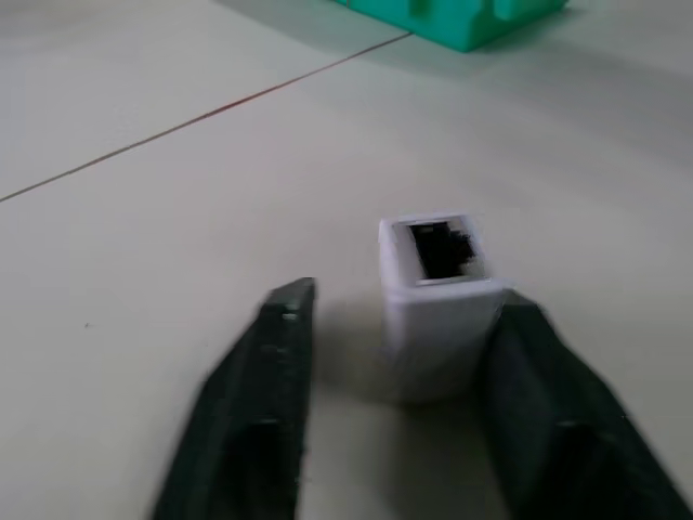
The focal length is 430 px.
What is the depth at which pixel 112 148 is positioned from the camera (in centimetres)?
15.7

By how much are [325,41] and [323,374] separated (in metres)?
0.18

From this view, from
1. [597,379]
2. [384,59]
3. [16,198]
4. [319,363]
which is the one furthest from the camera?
[384,59]

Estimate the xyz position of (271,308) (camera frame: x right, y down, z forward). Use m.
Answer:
(-0.014, 0.009, 0.081)

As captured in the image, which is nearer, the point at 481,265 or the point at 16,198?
the point at 481,265

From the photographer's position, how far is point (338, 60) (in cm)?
20.1

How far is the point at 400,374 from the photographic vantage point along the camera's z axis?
83 mm

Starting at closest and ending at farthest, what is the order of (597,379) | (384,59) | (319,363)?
1. (597,379)
2. (319,363)
3. (384,59)

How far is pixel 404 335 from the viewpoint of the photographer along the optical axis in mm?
76

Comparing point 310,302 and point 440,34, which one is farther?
point 440,34

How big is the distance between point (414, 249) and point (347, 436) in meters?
0.04

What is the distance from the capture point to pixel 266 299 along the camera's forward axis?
0.282ft

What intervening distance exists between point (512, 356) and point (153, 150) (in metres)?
0.14

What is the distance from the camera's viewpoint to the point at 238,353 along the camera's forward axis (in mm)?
71

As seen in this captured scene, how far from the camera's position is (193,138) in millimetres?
162

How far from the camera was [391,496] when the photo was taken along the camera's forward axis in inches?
3.01

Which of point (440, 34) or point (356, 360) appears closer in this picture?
point (356, 360)

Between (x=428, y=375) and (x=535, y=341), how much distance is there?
21mm

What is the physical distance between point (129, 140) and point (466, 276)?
0.14 m

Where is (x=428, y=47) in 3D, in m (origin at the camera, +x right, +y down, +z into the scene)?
(0.040, -0.105, 0.208)

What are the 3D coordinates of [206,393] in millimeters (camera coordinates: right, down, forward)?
(-22, 21, 66)

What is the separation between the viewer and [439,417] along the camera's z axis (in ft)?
0.28

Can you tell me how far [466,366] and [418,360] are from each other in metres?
0.01
